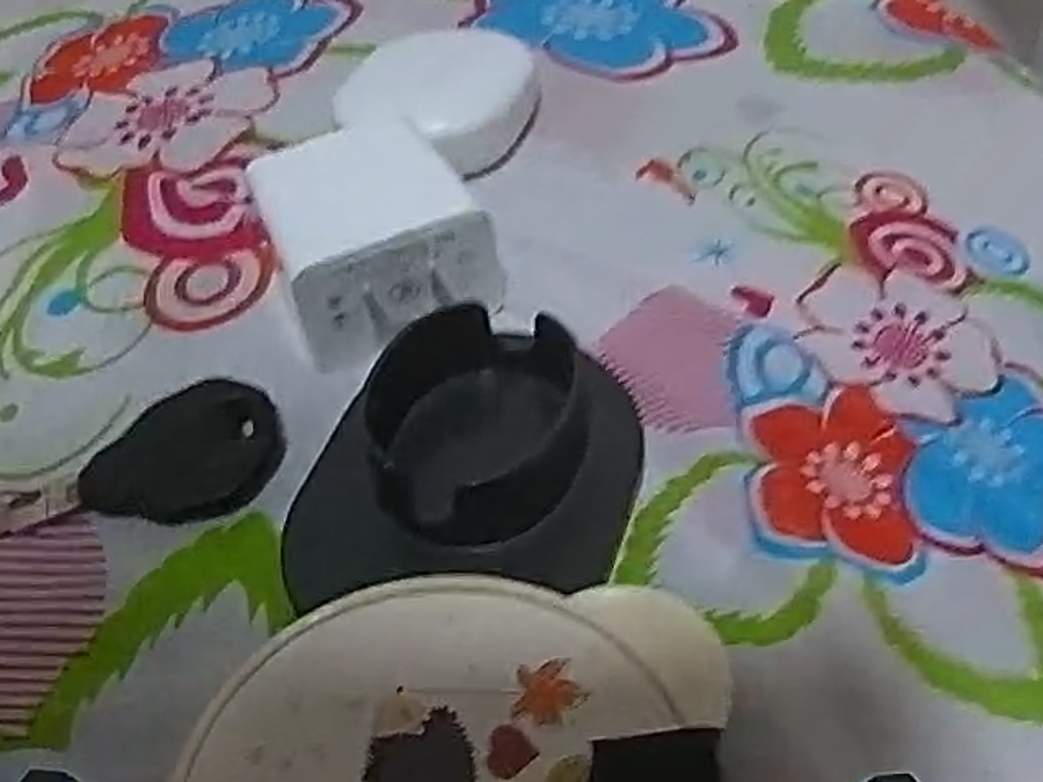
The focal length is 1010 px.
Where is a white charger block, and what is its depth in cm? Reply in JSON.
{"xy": [379, 235], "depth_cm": 17.6}
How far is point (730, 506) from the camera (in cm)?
16.0
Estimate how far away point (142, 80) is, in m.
0.285
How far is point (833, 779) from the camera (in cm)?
12.9
